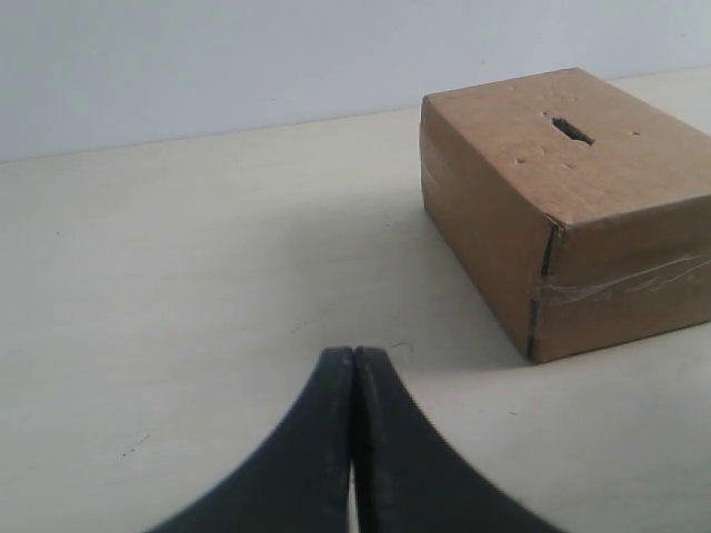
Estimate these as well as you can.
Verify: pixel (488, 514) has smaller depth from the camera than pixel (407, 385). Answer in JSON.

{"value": true}

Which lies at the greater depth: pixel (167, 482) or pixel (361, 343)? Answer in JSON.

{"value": "pixel (361, 343)"}

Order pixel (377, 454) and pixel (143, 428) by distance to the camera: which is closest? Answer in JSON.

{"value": "pixel (377, 454)"}

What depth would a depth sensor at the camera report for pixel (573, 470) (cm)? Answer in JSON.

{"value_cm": 27.5}

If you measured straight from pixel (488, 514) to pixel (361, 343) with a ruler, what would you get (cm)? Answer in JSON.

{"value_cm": 30.1}

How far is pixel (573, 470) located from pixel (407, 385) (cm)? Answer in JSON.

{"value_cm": 9.8}

